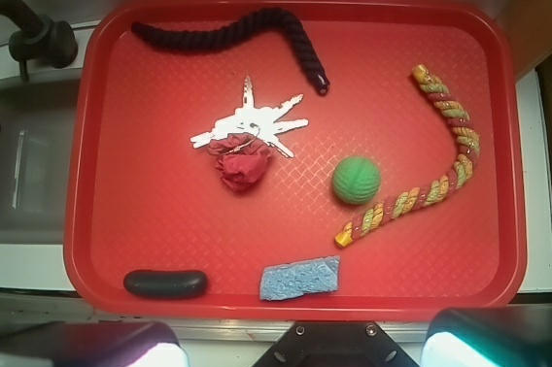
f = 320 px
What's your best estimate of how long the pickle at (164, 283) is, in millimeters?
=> About 70 millimetres
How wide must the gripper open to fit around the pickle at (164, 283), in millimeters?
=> About 23 millimetres
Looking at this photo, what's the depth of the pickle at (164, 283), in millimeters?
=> About 264 millimetres
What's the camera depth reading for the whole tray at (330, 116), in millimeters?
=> About 298 millimetres
